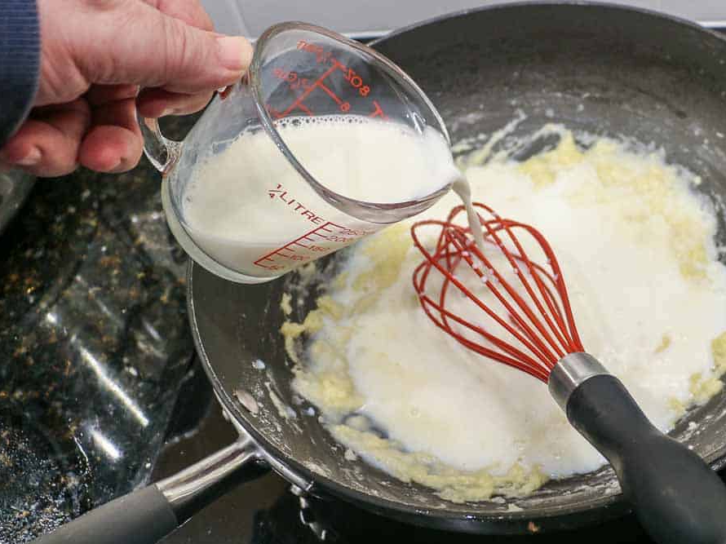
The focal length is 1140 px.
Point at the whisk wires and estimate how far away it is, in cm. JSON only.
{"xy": [510, 293], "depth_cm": 53.1}
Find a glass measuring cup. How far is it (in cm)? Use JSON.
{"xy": [274, 170], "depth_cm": 43.7}
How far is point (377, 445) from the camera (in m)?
0.524
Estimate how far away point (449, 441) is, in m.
0.525
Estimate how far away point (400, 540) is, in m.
0.511
